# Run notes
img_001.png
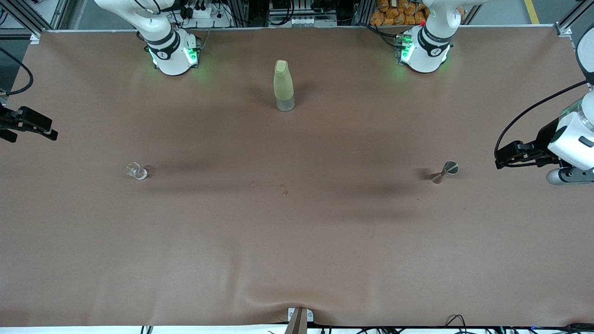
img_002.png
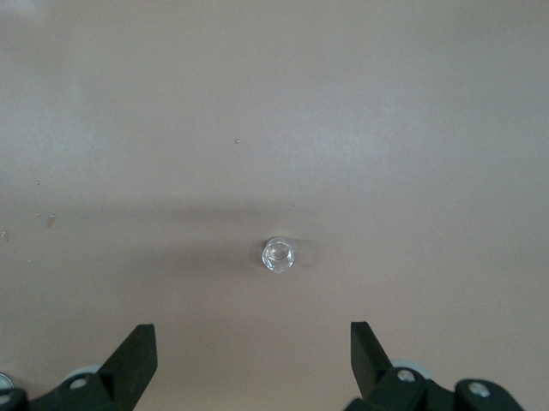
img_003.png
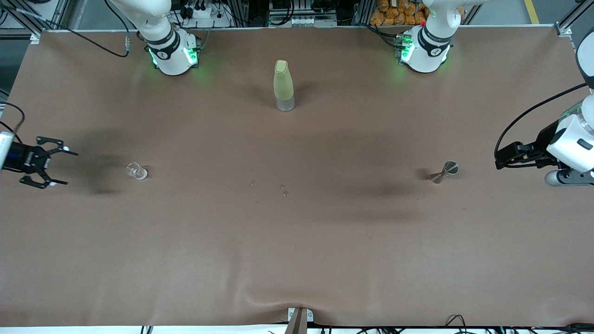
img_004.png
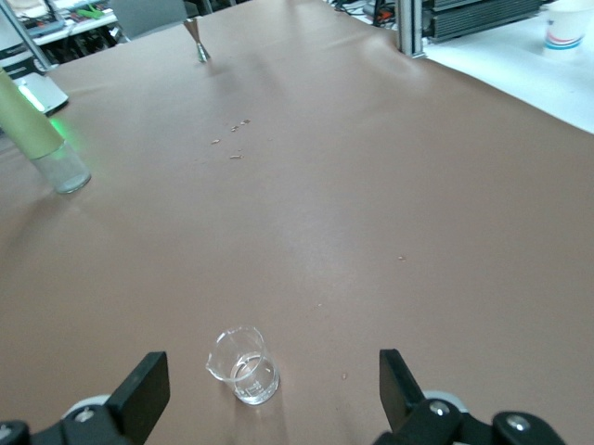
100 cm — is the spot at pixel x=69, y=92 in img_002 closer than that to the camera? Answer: yes
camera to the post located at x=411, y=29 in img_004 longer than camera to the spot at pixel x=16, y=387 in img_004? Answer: yes
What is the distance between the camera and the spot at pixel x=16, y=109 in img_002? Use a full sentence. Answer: The distance between the camera and the spot at pixel x=16, y=109 in img_002 comes out to 57.8 cm.
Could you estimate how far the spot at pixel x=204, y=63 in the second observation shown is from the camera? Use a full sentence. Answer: By my estimate, the spot at pixel x=204, y=63 in the second observation shown is 56.2 cm from the camera.
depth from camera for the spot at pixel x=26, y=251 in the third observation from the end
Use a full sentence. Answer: The spot at pixel x=26, y=251 in the third observation from the end has a depth from the camera of 60.8 cm.
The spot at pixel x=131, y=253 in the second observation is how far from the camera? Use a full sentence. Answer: The spot at pixel x=131, y=253 in the second observation appears at a camera distance of 60.3 cm.
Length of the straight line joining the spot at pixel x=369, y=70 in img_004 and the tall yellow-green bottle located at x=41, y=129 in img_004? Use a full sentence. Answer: The actual distance between the spot at pixel x=369, y=70 in img_004 and the tall yellow-green bottle located at x=41, y=129 in img_004 is close to 65.5 cm.
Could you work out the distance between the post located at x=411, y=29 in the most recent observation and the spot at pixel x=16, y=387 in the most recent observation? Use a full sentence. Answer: The real-world distance between the post located at x=411, y=29 in the most recent observation and the spot at pixel x=16, y=387 in the most recent observation is approximately 88.0 cm.
